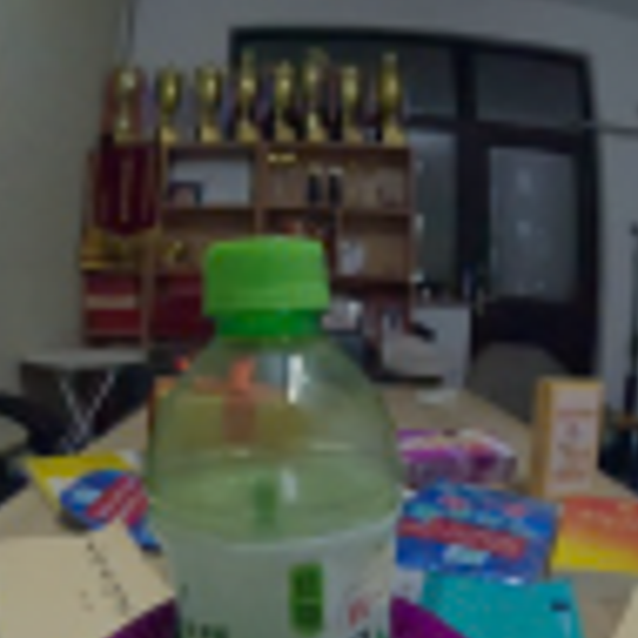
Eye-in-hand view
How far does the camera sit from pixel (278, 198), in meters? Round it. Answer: 3.2
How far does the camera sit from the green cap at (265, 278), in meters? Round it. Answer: 0.1
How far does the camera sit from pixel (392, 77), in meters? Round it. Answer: 3.2
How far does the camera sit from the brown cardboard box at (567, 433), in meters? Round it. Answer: 0.7
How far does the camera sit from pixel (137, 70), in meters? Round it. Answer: 3.2
